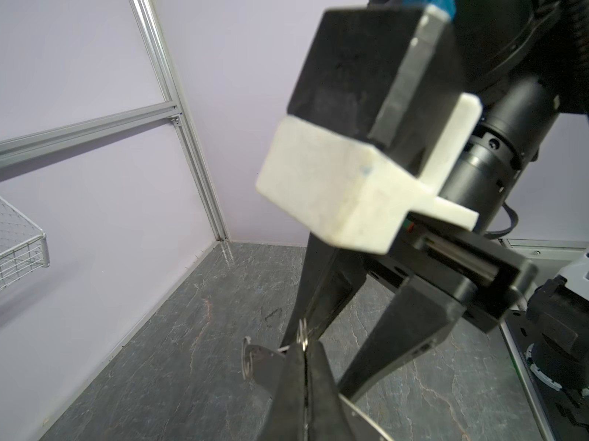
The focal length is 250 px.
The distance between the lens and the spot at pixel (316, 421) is 6.2 cm.
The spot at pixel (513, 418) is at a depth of 32.1 cm.
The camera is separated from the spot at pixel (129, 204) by 58.0 cm.
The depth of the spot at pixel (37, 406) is 43.5 cm.
